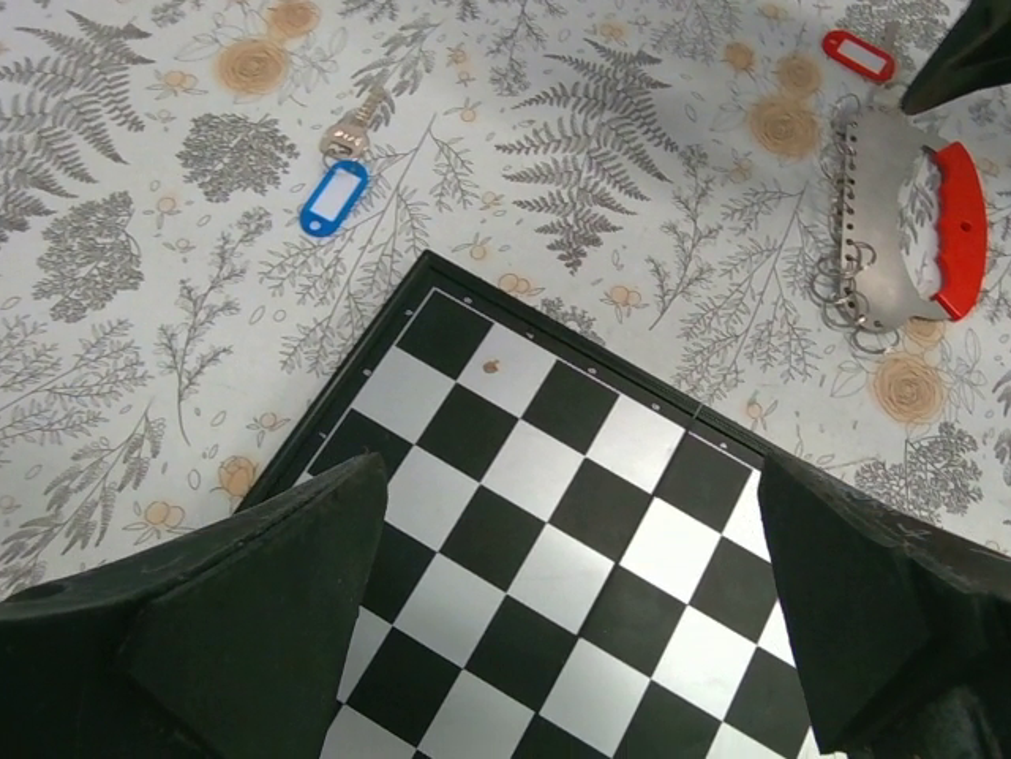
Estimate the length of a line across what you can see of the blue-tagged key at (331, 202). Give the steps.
True size: about 4.8 cm
Endpoints: (310, 235), (357, 164)
Size in pixels = sqrt((357 - 310)^2 + (235 - 164)^2) = 85 px
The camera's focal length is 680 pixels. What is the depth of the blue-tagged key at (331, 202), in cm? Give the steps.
Distance = focal length * true size / size in pixels = 680 * 4.8 / 85 = 38.4 cm
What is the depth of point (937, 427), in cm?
36.2
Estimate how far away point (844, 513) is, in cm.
10.5
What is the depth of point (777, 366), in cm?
36.4
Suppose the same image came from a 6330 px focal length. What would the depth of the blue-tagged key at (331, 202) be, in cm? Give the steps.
Distance = focal length * true size / size in pixels = 6330 * 4.8 / 85 = 357.5 cm
